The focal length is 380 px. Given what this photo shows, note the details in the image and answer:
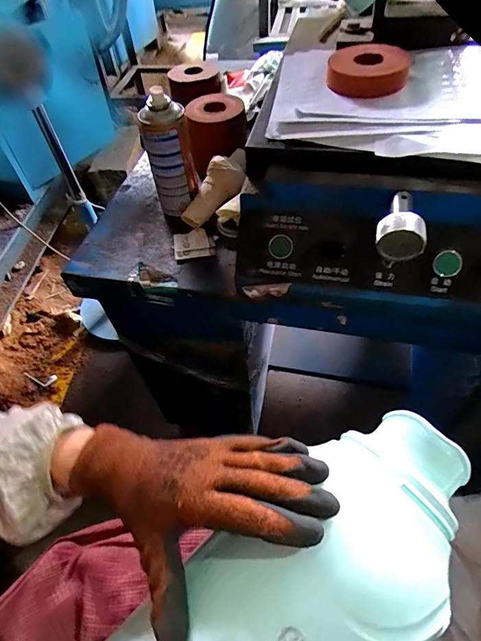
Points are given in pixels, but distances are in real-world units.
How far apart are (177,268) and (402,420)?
37.3 centimetres

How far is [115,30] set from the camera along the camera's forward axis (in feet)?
5.612

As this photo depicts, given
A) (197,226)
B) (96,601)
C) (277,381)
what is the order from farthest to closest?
(277,381)
(197,226)
(96,601)

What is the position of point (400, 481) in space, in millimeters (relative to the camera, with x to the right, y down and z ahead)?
(109, 109, 265)

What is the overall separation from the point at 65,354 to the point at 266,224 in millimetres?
1100

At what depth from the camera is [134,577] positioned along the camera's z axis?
0.361 meters

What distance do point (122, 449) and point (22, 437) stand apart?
0.234 ft

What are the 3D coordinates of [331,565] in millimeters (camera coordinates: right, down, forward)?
(54, 147, 234)

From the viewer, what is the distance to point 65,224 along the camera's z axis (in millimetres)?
1597

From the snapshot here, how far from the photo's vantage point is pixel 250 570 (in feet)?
0.795

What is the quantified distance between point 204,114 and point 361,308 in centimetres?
41.0

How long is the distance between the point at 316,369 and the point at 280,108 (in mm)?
775

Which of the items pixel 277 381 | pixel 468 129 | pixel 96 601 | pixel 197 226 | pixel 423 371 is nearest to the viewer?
pixel 96 601

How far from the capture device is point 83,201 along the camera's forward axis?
1.013 meters

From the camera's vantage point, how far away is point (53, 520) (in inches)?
12.07

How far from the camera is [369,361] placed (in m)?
1.034

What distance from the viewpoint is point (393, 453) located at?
283 mm

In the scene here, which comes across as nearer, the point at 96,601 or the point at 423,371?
the point at 96,601

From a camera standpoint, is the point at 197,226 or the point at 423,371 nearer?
the point at 197,226

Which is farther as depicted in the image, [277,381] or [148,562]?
[277,381]

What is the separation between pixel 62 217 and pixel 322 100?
136.4 cm

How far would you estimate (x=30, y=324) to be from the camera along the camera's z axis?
1.353m

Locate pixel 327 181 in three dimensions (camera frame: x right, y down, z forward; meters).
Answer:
(0.097, -0.156, 0.429)
